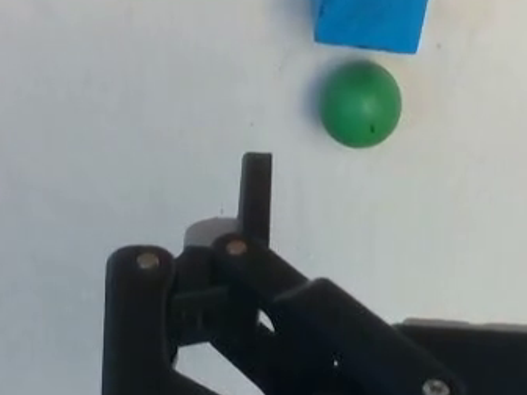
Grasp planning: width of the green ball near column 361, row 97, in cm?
Approximately 4.1 cm.
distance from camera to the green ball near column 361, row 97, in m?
Approximately 0.481 m.
